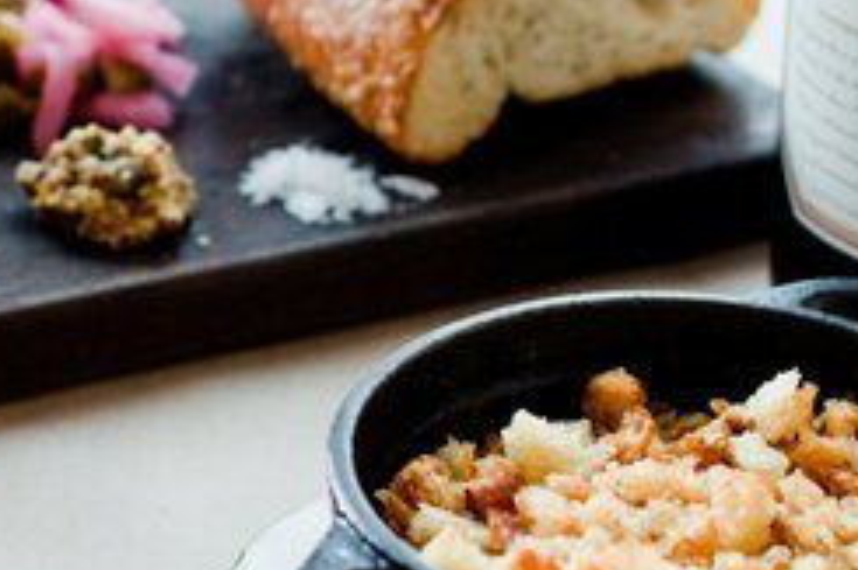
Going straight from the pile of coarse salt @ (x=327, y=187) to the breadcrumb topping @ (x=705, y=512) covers 8.7 in.
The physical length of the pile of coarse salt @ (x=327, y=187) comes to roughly 1.6 in.
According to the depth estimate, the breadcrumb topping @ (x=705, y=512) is 24.3 in from the camera.
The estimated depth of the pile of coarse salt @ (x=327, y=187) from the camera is 32.4 in.
